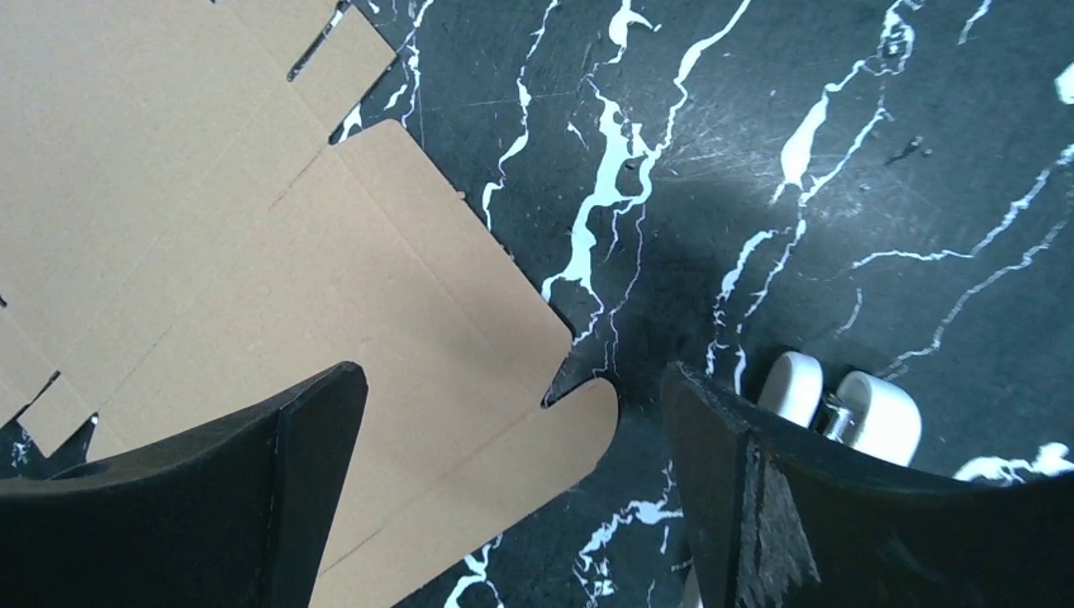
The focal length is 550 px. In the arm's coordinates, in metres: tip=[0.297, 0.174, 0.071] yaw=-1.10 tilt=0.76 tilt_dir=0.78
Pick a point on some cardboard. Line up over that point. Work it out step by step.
Cardboard: pixel (233, 253)
Spot straight below the gripper: (557, 334)
Offset right in the image ≈ -0.141 m
Offset up in the image ≈ 0.029 m
Image right, in the arm's axes = (cos(yaw), sin(yaw)) = (cos(-1.10), sin(-1.10)) = (0.454, -0.891)
Image up, in the arm's axes = (-sin(yaw), cos(yaw)) = (0.891, 0.454)
Move = offset right * image right + offset up * image up = -0.141 * (0.454, -0.891) + 0.029 * (0.891, 0.454) = (-0.038, 0.139) m
Target = tip + move = (0.297, 0.174) + (-0.038, 0.139) = (0.259, 0.313) m
Distance to move = sqrt((-0.038)^2 + 0.139^2) = 0.144 m
Lined up before moving (within 0.02 m)? 0.144 >= 0.02, so no
